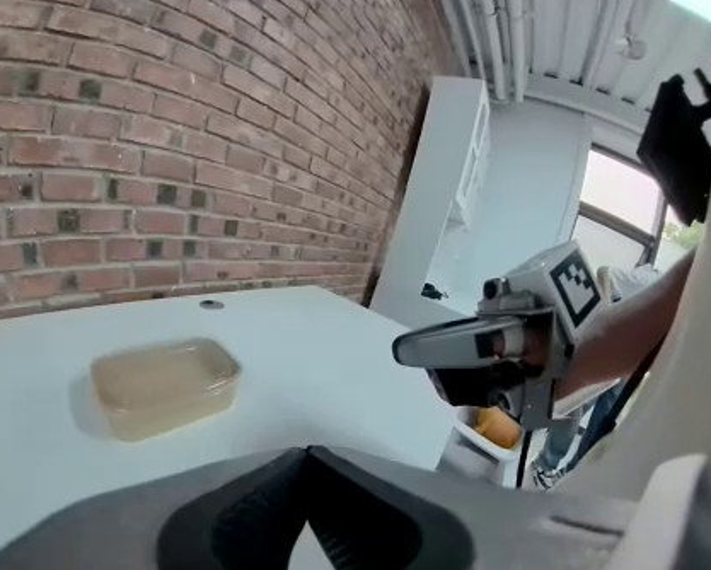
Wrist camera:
Estimate the real-world distance between pixel [491, 463] and the container at [164, 389]. No need to be exact. -> Approximately 908 millimeters
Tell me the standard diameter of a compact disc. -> 12 centimetres
Looking at this photo, is pixel [442, 436] farther from the camera than pixel [164, 376]? (Y/N) -> Y
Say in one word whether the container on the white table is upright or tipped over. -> Upright
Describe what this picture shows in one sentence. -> A rectangular beige container sits on a white table beside a brick wall, while a person on the right holds a gripper device with a black-and-white marker on it.
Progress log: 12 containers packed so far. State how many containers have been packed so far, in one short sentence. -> 12 containers have been packed so far.
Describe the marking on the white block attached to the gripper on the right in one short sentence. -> It has a black-and-white square marker with a blocky pattern.
The container at [164, 389] vs pixel [491, 463]: is the first one nearer the camera? (Y/N) -> Y
